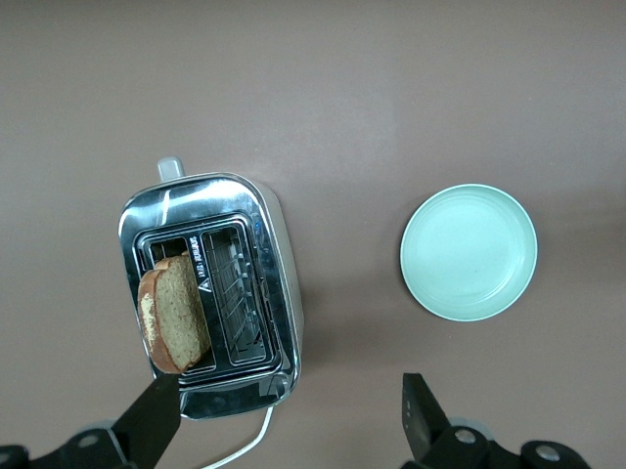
the toaster at (279,294) camera range - 38.0cm
lateral correction for the toaster at (279,294) - Left
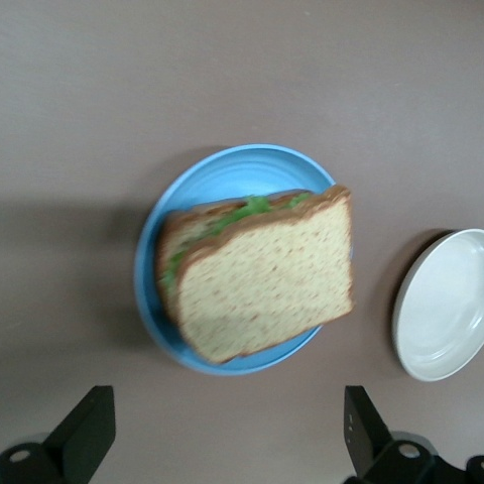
the blue plate at (231,170) camera range - 31.5cm
lateral correction for the sandwich at (268,278) - Right
